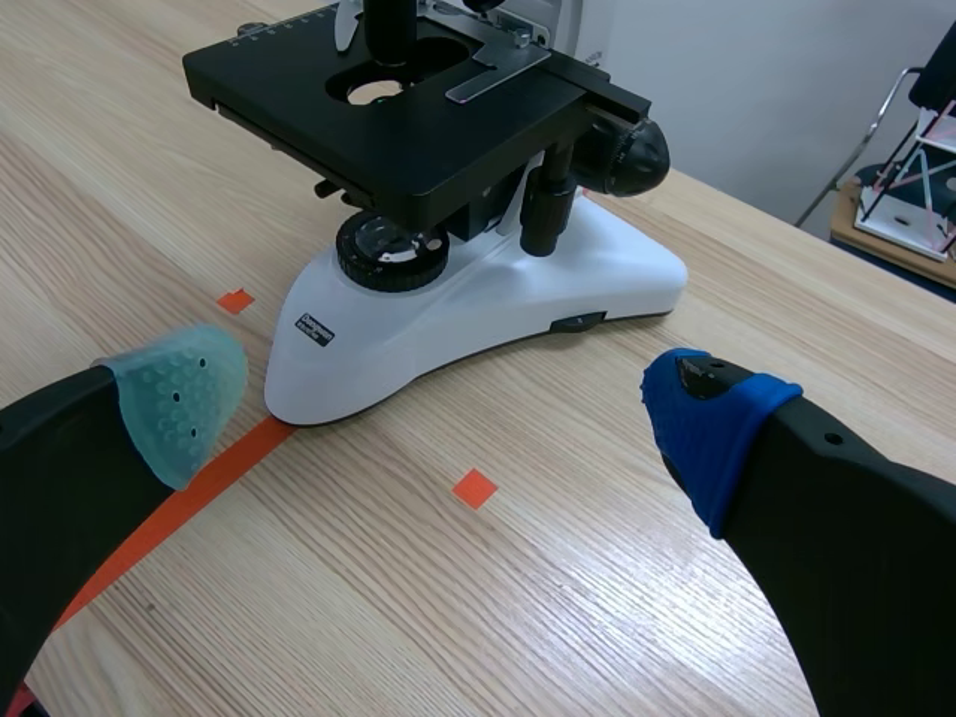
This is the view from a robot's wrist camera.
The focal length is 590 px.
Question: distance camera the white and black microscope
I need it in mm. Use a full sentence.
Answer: From where the picture was taken, the white and black microscope is about 230 millimeters away.

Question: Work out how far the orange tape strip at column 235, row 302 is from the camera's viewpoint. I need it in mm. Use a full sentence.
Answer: In camera coordinates, the orange tape strip at column 235, row 302 has a depth of 404 millimeters.

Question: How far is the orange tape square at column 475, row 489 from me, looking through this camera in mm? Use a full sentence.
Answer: Measured from the camera, the orange tape square at column 475, row 489 is 338 millimeters away.

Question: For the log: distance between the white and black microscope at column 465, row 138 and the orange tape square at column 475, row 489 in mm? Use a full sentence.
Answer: The distance separating the white and black microscope at column 465, row 138 and the orange tape square at column 475, row 489 is roughly 195 millimeters.

